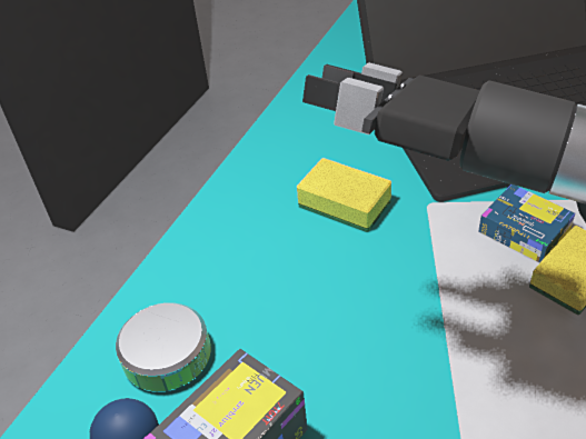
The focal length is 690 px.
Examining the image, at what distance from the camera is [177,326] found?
66.9cm

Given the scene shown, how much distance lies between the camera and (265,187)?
86.2cm

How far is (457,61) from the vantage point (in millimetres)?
990

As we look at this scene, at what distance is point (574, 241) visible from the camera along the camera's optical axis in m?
0.719

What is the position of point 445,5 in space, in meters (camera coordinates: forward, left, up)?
(0.969, -0.216, 0.304)

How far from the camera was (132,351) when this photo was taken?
2.135 feet

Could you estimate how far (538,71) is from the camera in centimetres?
98.9

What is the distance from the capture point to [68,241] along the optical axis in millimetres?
1844

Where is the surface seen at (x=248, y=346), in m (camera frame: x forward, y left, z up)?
(0.688, 0.044, -0.126)

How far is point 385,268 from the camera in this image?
75.0 centimetres

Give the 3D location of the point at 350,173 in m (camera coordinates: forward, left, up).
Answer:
(0.817, -0.069, 0.054)

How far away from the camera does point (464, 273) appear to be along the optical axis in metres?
0.734
